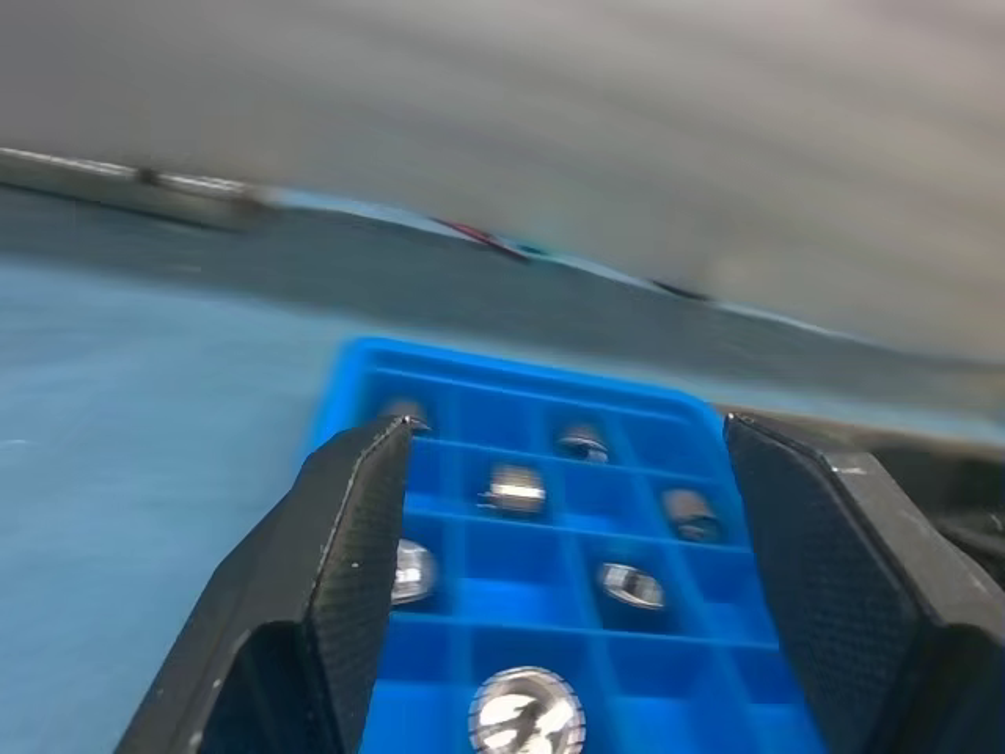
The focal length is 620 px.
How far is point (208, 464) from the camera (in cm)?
31.3
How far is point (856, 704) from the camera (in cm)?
6.8
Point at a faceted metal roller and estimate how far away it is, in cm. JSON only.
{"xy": [525, 710], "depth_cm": 20.0}
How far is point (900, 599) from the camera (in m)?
0.062
